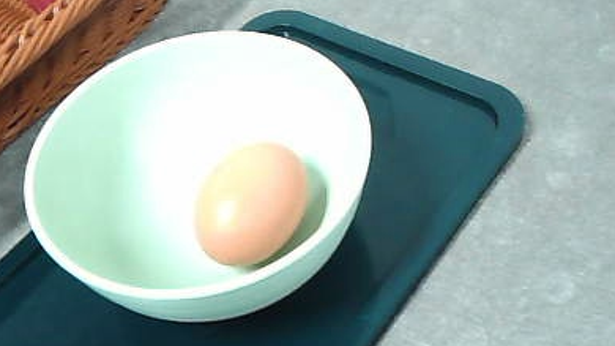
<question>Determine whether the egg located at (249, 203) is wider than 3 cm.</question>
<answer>Yes</answer>
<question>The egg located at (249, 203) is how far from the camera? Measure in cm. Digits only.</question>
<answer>27.7</answer>
